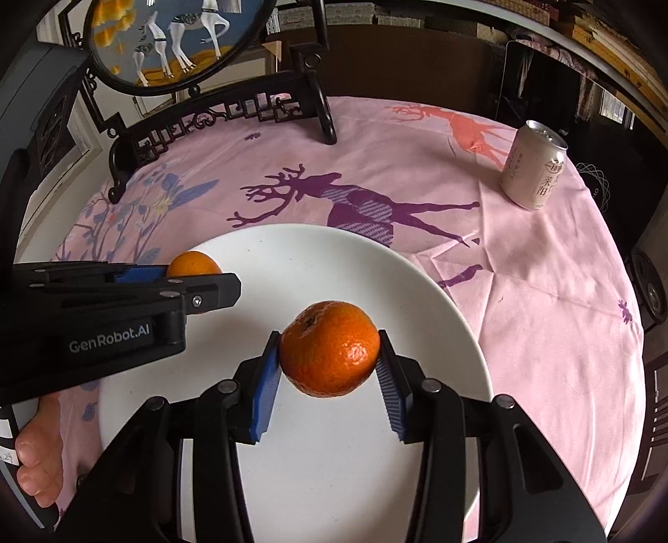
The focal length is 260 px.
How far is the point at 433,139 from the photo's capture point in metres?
0.298

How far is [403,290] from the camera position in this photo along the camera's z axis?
0.153 metres

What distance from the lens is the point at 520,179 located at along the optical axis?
0.202 meters

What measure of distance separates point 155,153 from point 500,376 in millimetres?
540

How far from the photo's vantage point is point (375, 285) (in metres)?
0.163

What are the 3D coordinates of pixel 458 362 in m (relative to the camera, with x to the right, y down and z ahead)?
(0.071, 0.050, 0.124)

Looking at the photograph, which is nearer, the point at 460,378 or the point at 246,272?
the point at 460,378

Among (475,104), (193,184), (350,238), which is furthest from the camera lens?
(475,104)

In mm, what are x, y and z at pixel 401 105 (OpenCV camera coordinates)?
(124, -293, 369)

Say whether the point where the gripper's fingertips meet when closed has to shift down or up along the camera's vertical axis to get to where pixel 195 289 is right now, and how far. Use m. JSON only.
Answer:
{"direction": "up", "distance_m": 0.029}

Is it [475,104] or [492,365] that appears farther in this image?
[475,104]

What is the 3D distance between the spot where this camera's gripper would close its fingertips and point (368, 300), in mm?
46

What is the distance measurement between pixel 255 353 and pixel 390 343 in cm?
9.6

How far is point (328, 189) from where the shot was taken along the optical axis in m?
0.245

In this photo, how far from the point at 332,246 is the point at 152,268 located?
0.117 metres

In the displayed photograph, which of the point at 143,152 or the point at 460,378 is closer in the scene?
the point at 460,378

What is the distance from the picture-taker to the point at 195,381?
0.485 feet

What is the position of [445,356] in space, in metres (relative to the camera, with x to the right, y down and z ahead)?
(0.065, 0.048, 0.130)

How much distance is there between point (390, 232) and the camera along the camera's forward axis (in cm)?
20.6

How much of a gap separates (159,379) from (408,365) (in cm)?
17.2

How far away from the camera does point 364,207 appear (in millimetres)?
226

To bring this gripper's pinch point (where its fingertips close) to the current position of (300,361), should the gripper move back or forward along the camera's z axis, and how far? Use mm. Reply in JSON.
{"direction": "back", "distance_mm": 35}

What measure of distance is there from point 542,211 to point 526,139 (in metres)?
0.089

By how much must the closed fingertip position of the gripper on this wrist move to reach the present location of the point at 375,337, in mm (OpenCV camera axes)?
(17, -10, -27)

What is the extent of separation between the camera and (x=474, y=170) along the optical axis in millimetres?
255

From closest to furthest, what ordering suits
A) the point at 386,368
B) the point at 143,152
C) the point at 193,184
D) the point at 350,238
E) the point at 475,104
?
the point at 386,368
the point at 350,238
the point at 193,184
the point at 143,152
the point at 475,104

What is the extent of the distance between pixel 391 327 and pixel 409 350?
0.018 m
